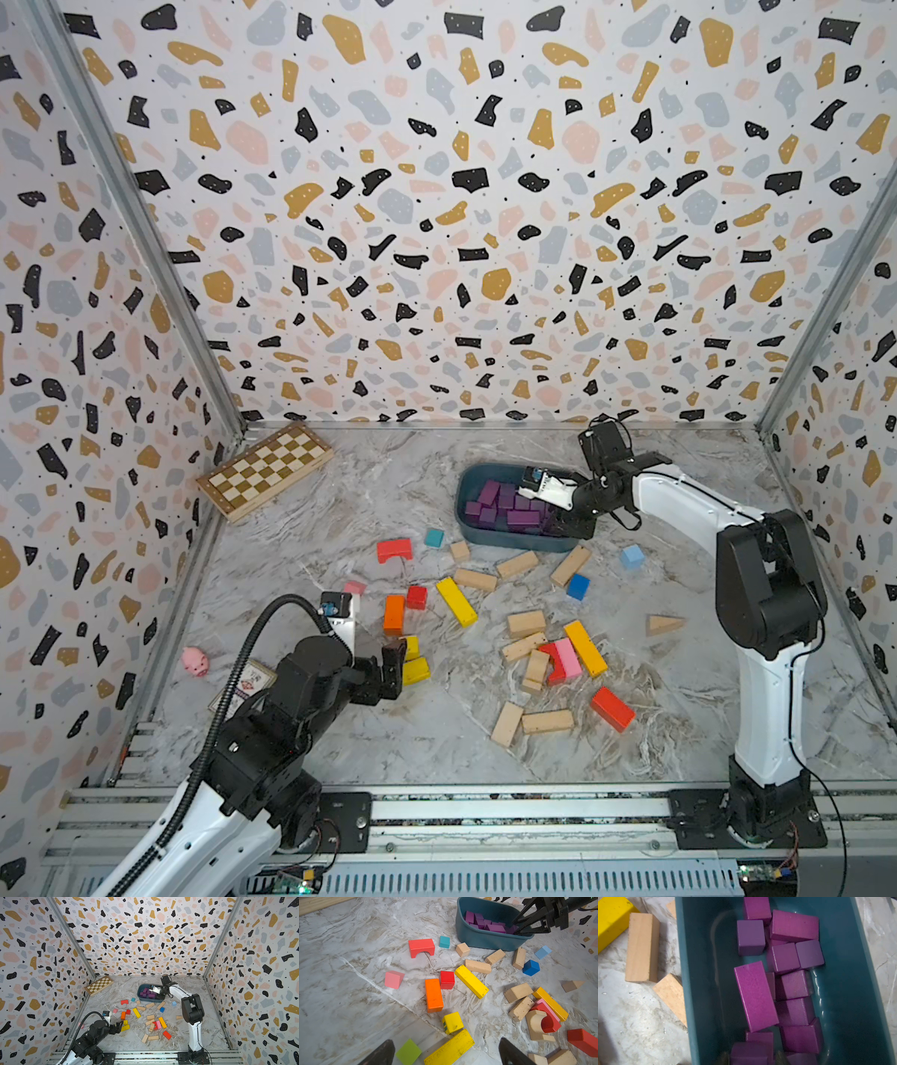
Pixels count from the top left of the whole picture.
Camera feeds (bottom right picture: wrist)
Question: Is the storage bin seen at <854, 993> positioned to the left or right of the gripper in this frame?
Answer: right

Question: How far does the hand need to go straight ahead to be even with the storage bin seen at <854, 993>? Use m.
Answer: 0.053 metres

